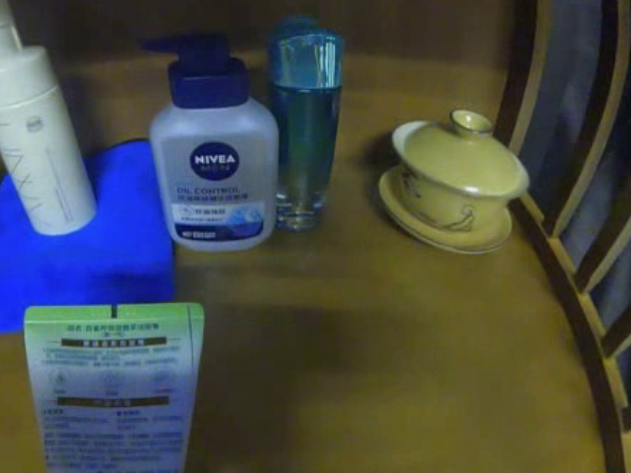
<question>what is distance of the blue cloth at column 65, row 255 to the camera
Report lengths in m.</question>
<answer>0.221</answer>
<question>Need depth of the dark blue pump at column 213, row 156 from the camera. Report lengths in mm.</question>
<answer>216</answer>
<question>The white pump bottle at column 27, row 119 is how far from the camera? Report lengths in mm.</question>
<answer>192</answer>
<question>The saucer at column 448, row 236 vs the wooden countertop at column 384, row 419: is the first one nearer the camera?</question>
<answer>nope</answer>
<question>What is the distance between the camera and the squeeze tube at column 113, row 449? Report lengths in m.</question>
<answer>0.099</answer>
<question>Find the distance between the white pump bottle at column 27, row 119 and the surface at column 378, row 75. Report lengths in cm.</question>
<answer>22.5</answer>
